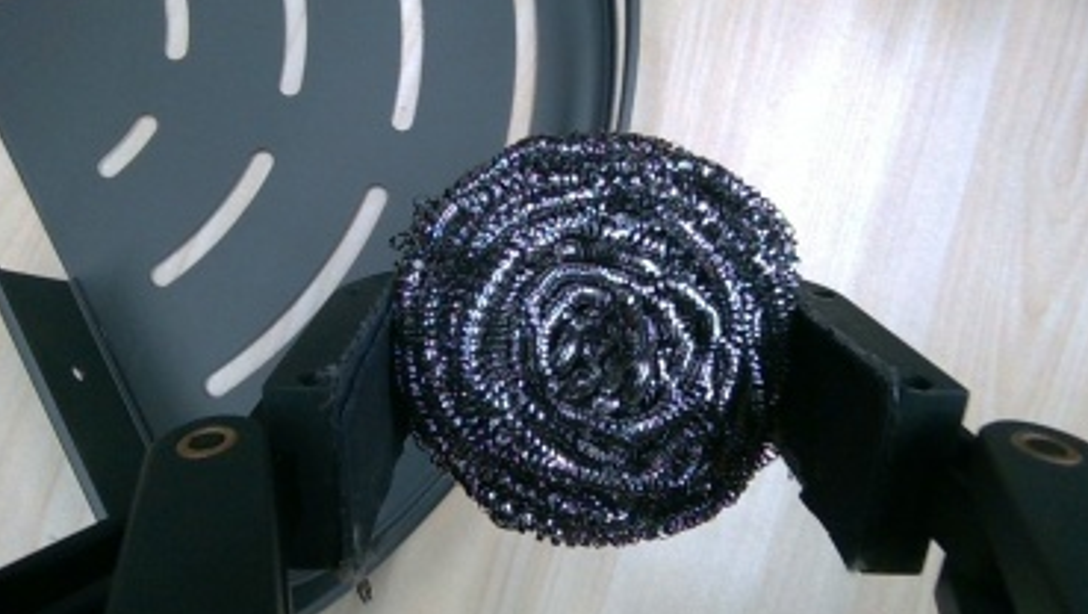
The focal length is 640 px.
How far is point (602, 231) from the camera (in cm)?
8.3
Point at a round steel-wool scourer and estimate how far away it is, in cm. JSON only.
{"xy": [597, 284], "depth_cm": 8.3}
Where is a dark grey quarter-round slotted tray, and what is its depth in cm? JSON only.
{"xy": [128, 343], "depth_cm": 20.8}
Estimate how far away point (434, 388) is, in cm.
8.6
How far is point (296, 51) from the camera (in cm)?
22.2
